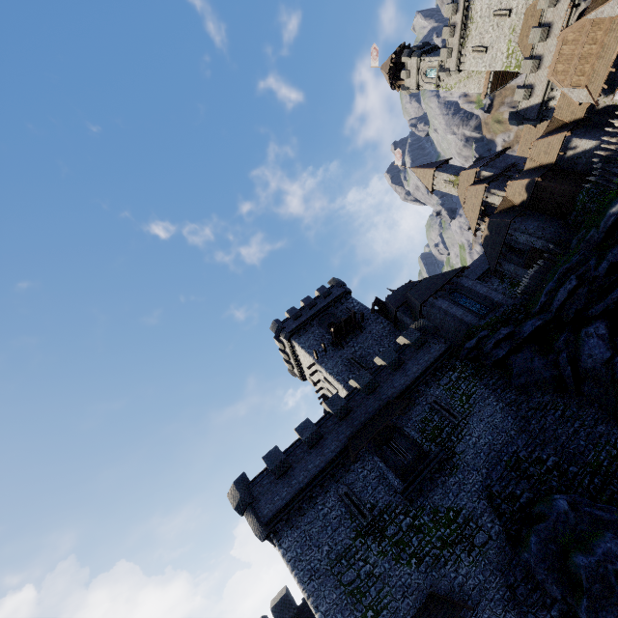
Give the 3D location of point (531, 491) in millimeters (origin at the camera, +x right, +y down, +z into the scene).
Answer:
(13270, 10909, 18422)

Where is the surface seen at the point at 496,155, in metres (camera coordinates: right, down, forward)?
(25.11, -20.46, 41.31)

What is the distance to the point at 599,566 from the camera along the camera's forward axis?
13.6 m

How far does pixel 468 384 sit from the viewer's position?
23984mm

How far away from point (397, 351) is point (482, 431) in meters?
8.34

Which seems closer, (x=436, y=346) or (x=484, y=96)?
(x=436, y=346)

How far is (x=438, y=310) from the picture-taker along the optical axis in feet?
95.7

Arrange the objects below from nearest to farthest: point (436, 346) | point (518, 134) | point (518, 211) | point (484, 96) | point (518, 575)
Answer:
point (518, 575)
point (436, 346)
point (518, 211)
point (484, 96)
point (518, 134)

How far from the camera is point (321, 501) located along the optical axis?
67.4 feet

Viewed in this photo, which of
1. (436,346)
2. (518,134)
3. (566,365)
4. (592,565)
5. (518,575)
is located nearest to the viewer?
(592,565)

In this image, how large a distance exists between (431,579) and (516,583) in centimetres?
423

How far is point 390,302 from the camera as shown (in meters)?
35.7

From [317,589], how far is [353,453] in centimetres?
752

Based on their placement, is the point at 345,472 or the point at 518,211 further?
the point at 518,211

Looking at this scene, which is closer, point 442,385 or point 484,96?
point 442,385

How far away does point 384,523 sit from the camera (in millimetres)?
19109

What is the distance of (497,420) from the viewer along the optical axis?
71.8ft

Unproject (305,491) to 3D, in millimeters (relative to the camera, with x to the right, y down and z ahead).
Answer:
(-228, 12287, 20859)

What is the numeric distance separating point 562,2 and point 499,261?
29.1 meters

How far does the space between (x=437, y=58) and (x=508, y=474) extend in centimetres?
6500

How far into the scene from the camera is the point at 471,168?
135 feet

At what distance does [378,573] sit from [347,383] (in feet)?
53.1

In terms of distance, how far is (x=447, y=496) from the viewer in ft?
63.8
